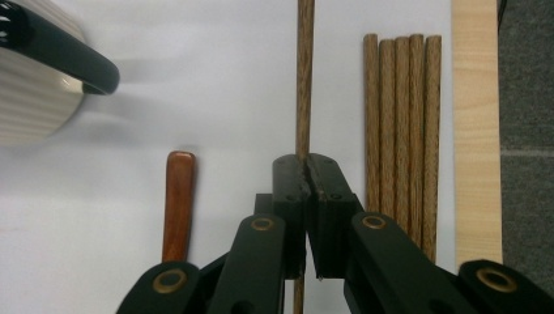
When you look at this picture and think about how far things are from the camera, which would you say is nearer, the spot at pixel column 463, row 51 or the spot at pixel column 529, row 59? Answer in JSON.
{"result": "spot at pixel column 463, row 51"}
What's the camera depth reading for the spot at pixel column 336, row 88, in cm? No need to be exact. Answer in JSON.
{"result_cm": 15}
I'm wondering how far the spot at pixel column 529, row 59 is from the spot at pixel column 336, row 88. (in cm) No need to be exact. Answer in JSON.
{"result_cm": 95}
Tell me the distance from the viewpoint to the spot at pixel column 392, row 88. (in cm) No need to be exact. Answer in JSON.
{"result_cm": 14}
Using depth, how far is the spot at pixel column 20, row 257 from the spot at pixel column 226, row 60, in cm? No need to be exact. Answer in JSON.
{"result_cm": 16}
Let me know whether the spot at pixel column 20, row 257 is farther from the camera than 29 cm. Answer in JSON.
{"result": false}
